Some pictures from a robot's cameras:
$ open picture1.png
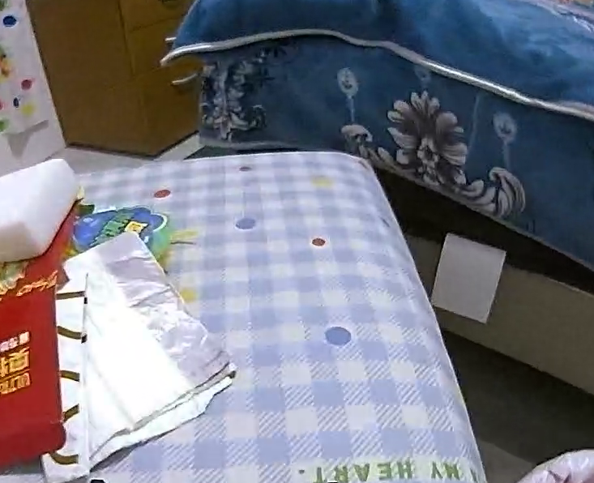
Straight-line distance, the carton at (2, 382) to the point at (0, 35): 157.4 cm.
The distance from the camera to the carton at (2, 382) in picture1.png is 21.7 cm.
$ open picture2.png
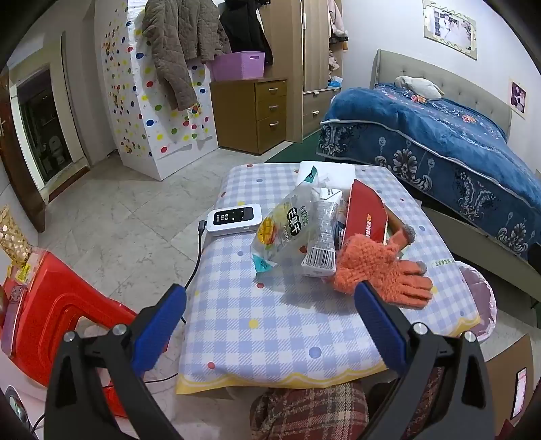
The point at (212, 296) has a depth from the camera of 26.5 cm.
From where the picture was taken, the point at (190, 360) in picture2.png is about 20.2 cm away.
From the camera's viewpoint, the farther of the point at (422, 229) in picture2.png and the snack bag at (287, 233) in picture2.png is the point at (422, 229) in picture2.png.
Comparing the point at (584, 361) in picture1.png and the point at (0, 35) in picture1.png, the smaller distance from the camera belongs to the point at (584, 361) in picture1.png.
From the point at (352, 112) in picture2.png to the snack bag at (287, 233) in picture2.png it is 50.9 cm.
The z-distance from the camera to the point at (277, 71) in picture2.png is 132.5 cm.
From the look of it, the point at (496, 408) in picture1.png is 73.9 cm from the camera.
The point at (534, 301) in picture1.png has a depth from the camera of 58.9 cm.
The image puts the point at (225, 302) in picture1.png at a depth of 30.8 cm.
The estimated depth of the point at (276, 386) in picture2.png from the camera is 19.0 cm.
